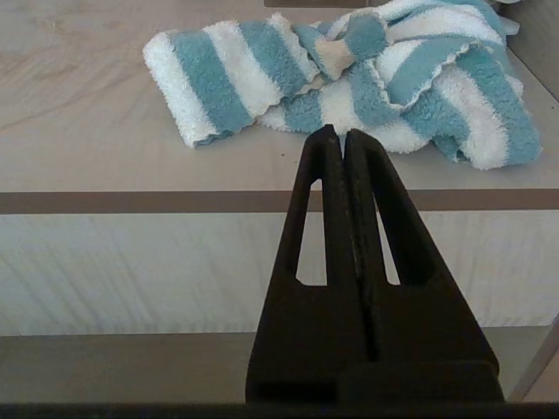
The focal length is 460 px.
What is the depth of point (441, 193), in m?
0.34
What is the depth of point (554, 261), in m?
0.40
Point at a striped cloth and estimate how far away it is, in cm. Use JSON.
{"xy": [395, 71], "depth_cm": 34.6}
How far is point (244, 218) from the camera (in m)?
0.35
